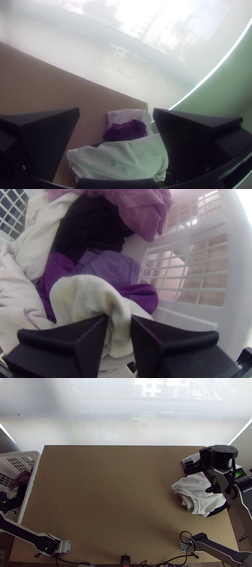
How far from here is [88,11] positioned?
42.3cm

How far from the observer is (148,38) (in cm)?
51.6

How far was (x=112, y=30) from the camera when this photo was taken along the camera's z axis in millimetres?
494

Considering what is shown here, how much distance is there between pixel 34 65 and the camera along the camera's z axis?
434 mm

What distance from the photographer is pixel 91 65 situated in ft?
2.122

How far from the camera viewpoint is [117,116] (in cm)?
46.7

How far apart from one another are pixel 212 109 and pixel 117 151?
3.111 ft

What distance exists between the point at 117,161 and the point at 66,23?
61.3 centimetres

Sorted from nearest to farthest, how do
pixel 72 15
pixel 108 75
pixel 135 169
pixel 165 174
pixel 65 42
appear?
pixel 135 169
pixel 165 174
pixel 72 15
pixel 65 42
pixel 108 75

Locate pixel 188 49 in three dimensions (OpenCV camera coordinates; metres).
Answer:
(0.332, -0.222, 0.537)

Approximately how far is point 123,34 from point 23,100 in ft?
1.700

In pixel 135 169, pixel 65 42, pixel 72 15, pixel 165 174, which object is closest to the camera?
pixel 135 169

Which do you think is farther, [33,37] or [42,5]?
[33,37]

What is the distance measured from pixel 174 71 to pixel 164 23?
287 mm

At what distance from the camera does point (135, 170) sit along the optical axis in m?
0.279

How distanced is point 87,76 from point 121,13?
1.399ft

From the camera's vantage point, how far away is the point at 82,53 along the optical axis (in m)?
0.590

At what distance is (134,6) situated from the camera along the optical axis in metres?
0.403

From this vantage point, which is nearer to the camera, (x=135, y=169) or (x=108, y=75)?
(x=135, y=169)

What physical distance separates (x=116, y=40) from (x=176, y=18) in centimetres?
30.8

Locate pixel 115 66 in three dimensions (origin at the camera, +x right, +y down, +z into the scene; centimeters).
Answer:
(-5.8, -15.4, 64.6)

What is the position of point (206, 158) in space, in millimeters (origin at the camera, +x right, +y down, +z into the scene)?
(42, 35, 46)
